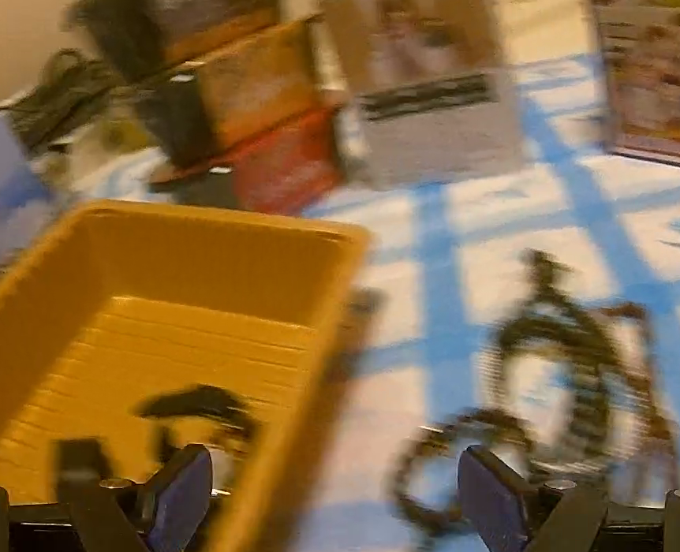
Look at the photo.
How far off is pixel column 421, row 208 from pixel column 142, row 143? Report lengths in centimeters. 68.7 centimeters
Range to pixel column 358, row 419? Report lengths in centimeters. Looks like 29.4 centimeters.
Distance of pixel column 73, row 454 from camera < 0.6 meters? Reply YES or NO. YES.
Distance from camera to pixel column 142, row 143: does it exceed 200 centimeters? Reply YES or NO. NO.
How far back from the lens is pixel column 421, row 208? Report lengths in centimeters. The depth is 46.5 centimeters.
